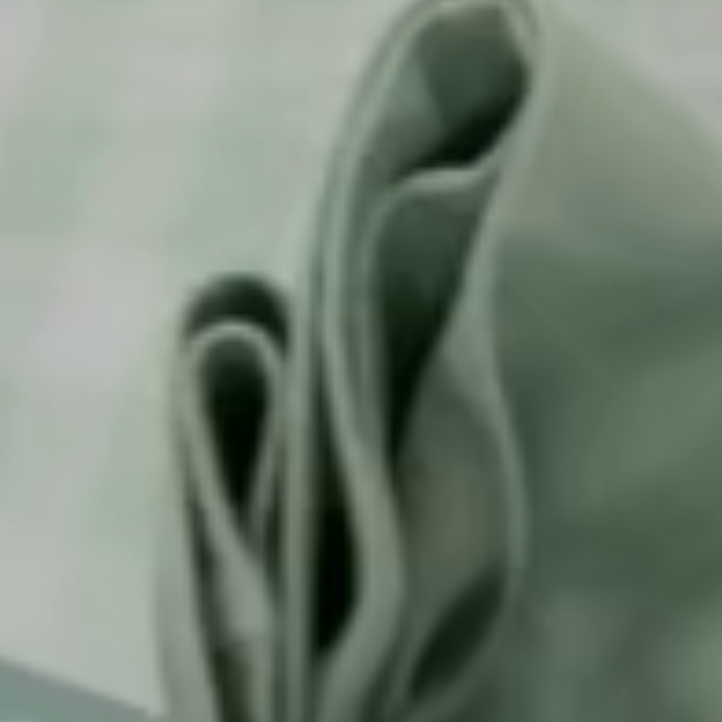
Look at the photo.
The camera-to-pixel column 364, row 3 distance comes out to 439 mm.
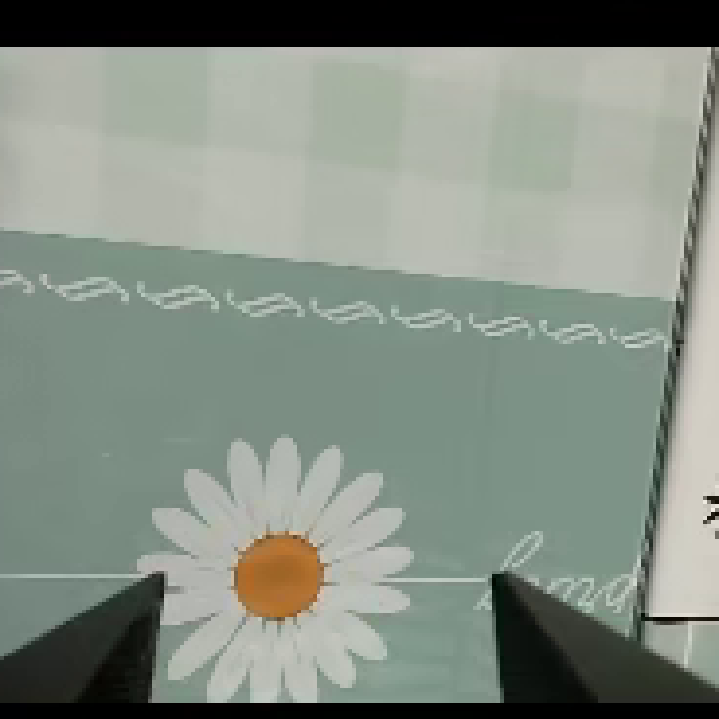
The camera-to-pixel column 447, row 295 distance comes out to 397 mm.
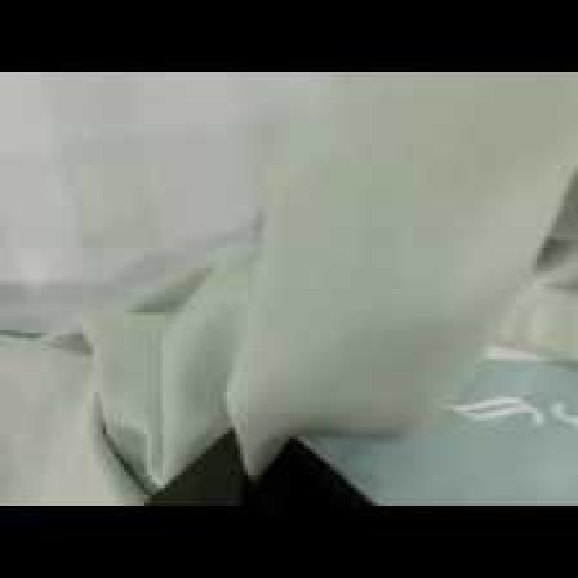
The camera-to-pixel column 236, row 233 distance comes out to 210 mm.
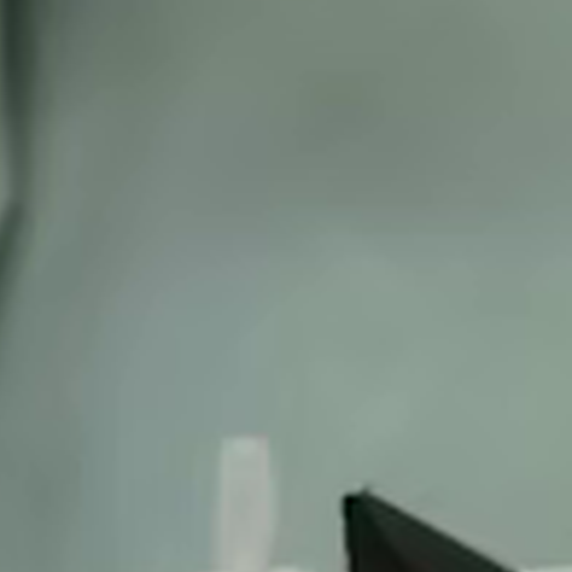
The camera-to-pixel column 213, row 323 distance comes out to 218 mm.
